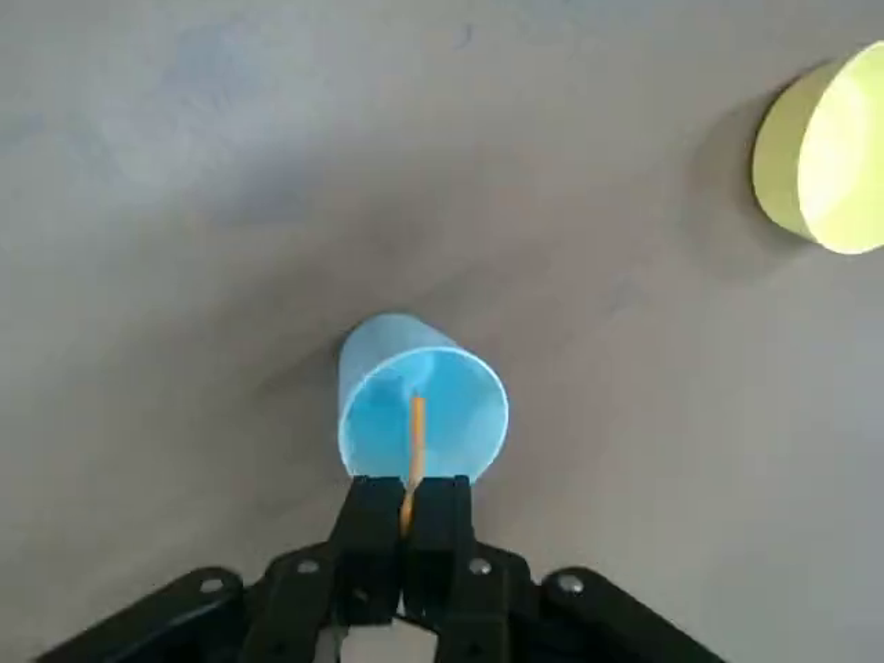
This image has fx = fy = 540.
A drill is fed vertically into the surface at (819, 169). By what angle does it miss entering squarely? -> 3 deg
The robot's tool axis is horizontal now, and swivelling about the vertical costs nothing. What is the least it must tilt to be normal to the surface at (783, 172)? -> 13 deg
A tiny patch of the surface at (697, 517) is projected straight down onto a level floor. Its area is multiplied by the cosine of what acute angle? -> 0 deg
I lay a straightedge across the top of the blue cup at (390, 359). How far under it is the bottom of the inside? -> 8.0 centimeters
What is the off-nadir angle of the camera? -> 24 deg
